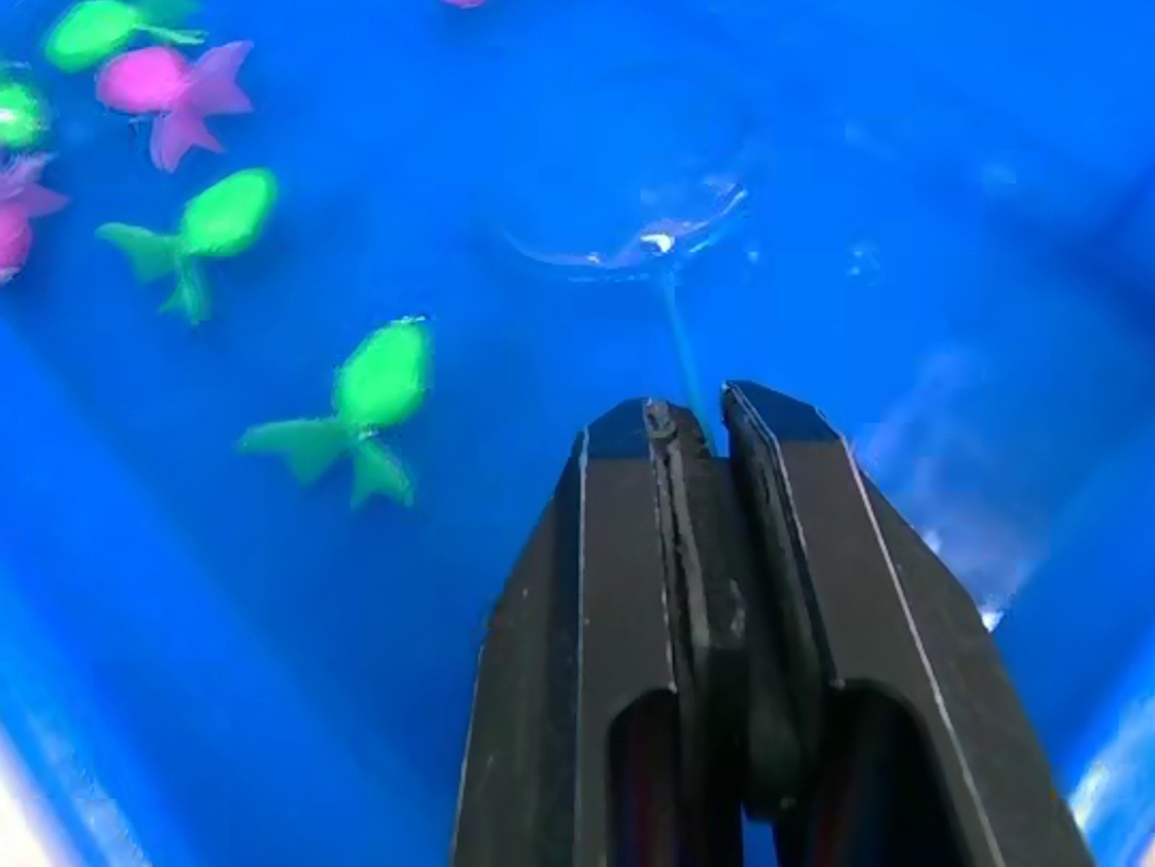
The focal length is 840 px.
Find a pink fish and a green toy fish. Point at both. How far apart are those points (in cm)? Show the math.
Pink fish: at (154, 77), depth ≈ 19.9 cm
Green toy fish: at (97, 28), depth ≈ 20.4 cm
Offset in the image plane ≈ 2.2 cm
Depth offset = 20.4 − 19.9 = 0.5 cm
Total distance = √(offset in the image plane² + depth offset²) = √(2.2² + 0.5²) = 2.3 cm
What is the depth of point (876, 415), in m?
0.155
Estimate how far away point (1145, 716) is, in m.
0.080
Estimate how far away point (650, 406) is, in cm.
8.8
